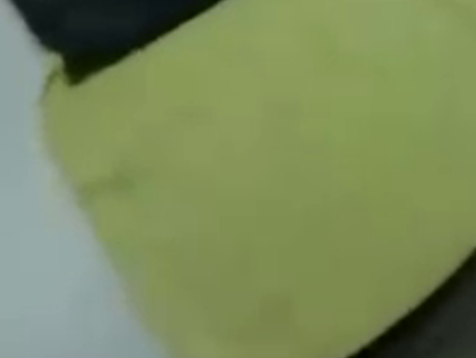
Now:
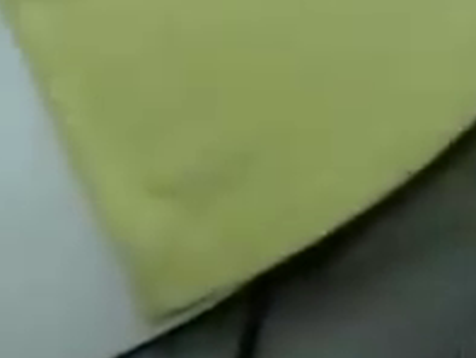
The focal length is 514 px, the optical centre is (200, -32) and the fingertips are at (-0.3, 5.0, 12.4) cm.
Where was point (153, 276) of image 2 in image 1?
out of view
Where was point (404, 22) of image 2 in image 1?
[419, 171]
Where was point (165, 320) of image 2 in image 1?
out of view
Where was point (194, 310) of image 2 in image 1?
out of view
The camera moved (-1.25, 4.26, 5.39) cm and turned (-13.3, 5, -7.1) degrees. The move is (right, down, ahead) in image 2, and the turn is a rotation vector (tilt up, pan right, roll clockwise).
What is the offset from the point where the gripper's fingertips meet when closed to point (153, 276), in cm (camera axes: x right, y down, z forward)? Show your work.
In image 1: out of view, so can't triangulate
Depth by eye ≈ 16.7 cm
Right of the camera ≈ -1.8 cm
Down from the camera ≈ 11.5 cm
From the fingertips = (right, down, depth) - fingertips = (-1.8, 11.5, 16.7) - (-0.3, 5.0, 12.4) = (-1.5, 6.5, 4.3) cm
Would closing now pinch that exact spot? no
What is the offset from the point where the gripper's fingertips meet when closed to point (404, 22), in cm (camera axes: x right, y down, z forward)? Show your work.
In image 1: (419, 171)
Lens distortion: too large to triangulate
Depth by eye ≈ 25.0 cm
Right of the camera ≈ 10.6 cm
Down from the camera ≈ 2.8 cm
From the fingertips = (right, down, depth) - fingertips = (10.6, 2.8, 25.0) - (-0.3, 5.0, 12.4) = (10.9, -2.2, 12.6) cm
Would closing now pinch that exact spot? no
